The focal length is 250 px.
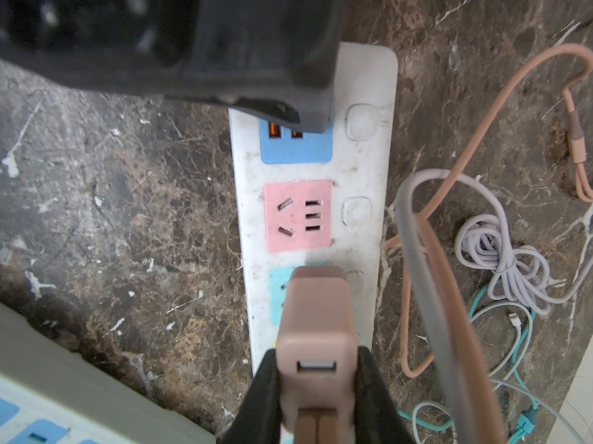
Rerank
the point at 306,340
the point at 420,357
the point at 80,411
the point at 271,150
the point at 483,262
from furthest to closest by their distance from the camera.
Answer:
1. the point at 420,357
2. the point at 483,262
3. the point at 80,411
4. the point at 271,150
5. the point at 306,340

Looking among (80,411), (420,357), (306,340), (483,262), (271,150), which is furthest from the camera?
(420,357)

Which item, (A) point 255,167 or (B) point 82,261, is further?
(B) point 82,261

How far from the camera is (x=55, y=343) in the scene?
14.7cm

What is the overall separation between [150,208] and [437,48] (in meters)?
0.18

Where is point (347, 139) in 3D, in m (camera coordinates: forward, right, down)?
(0.117, 0.025, -0.037)

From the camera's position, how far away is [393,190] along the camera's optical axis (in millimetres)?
163

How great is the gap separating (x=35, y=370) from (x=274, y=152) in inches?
6.03

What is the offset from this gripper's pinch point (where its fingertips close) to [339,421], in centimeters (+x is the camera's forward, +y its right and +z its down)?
(-1.6, 0.6, 1.0)

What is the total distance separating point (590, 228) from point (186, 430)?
1.277ft

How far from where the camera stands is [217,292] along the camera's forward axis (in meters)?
0.16

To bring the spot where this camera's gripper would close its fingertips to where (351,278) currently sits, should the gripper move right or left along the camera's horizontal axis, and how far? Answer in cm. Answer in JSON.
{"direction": "right", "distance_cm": 2.4}

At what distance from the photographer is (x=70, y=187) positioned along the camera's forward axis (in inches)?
5.13

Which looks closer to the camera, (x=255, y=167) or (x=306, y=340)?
(x=306, y=340)

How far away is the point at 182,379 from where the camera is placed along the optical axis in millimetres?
178

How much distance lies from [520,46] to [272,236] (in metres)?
0.20

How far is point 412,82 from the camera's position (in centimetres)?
14.4

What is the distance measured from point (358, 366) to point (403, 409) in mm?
224

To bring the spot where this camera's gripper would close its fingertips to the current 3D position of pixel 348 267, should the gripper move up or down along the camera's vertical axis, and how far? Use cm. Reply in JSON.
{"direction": "up", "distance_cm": 2.6}

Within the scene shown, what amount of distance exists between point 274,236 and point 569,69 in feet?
0.78

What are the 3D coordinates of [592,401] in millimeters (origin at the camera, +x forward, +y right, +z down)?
(320, 423, 241)

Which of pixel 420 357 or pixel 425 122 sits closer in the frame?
pixel 425 122

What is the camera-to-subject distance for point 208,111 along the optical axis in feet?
0.43

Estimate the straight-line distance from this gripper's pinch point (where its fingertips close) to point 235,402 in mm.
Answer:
137

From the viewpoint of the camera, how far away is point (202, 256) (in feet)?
0.50

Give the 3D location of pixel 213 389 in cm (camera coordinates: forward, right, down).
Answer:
(18.6, -5.8, 11.2)

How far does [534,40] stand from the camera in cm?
15.0
